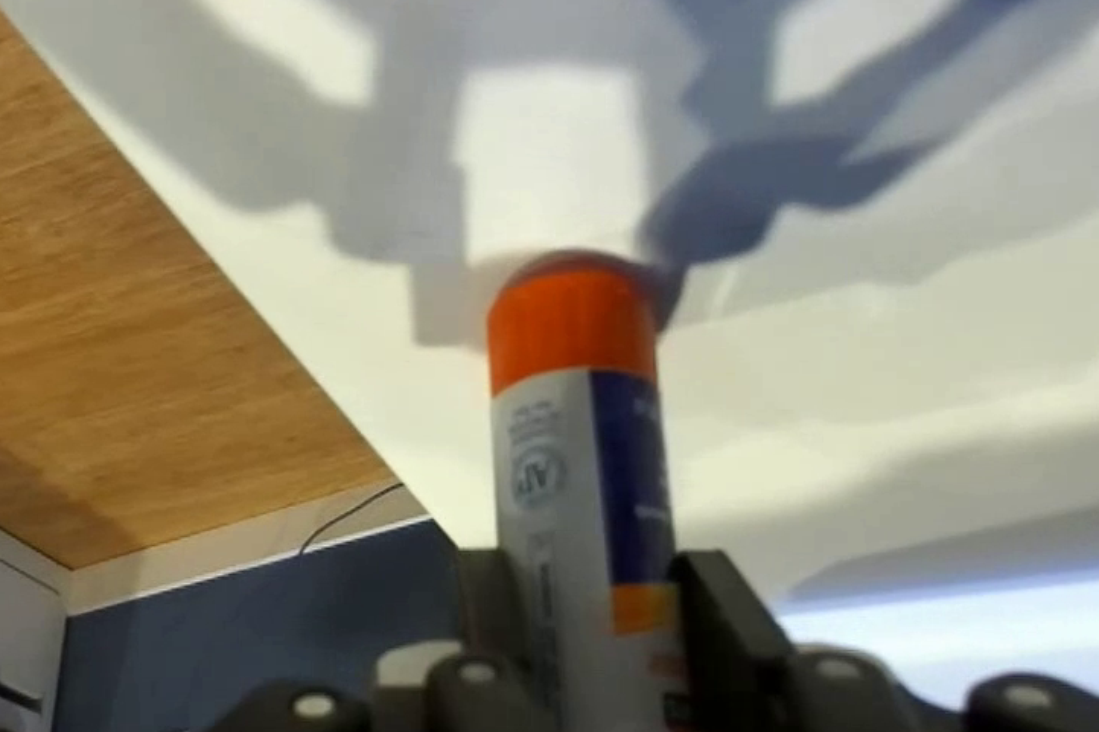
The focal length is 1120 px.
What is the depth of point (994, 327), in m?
0.195
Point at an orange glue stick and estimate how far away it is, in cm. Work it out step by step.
Position in the image: (586, 524)
Edge pixels: (510, 569), (673, 555)
Apparent span = √((673 - 510)² + (569 - 555)²) = 164 px
Actual span ≈ 2.3 cm
Distance from the camera = focal length · actual span / apparent span = 1120 · 2.3 / 164 = 15.7 cm
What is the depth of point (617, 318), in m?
0.174
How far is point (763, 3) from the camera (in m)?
0.139
